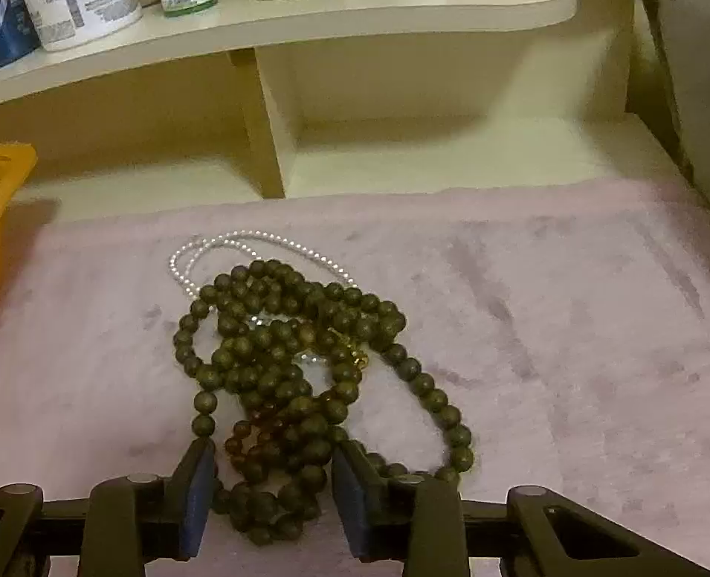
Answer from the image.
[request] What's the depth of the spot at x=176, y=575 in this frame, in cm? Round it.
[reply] 15 cm
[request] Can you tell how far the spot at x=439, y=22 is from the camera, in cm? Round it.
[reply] 22 cm
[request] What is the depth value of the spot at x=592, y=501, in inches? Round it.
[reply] 6 in
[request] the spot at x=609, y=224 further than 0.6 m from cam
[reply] No
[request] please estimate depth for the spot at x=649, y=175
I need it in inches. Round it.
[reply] 11 in
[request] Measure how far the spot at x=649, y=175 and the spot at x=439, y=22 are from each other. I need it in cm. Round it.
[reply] 16 cm
